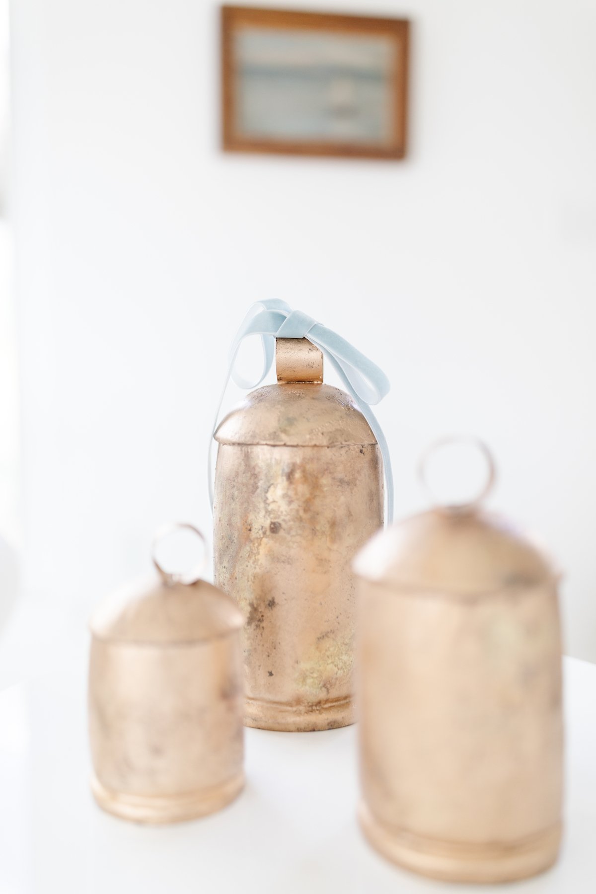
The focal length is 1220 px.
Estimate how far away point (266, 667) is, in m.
0.749
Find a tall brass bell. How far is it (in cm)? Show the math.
Location: (297, 539)
Edges: (297, 340), (297, 729)
Apparent span = 729 - 340 = 389 px
True span ≈ 23.9 cm
Distance from the camera = focal length * true span / apparent span = 1220 * 23.9 / 389 = 75.0 cm
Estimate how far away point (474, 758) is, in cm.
55.5
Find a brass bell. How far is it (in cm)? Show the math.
Location: (458, 696)
Edges: (469, 878), (484, 449)
Apparent span = sqrt((484 - 469)^2 + (878 - 449)^2) = 429 px
True span ≈ 19.7 cm
Distance from the camera = focal length * true span / apparent span = 1220 * 19.7 / 429 = 56.0 cm
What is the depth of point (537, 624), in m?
0.556
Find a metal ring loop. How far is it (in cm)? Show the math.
Location: (489, 474)
Edges: (444, 437), (476, 508)
Apparent span = sqrt((476 - 444)^2 + (508 - 437)^2) = 78 px
True span ≈ 3.6 cm
Distance from the camera = focal length * true span / apparent span = 1220 * 3.6 / 78 = 56.3 cm
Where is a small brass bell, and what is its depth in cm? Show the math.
Location: (166, 699)
Edges: (164, 820), (172, 527)
Apparent span = sqrt((172 - 164)^2 + (820 - 527)^2) = 293 px
True span ≈ 14.7 cm
Distance from the camera = focal length * true span / apparent span = 1220 * 14.7 / 293 = 61.2 cm
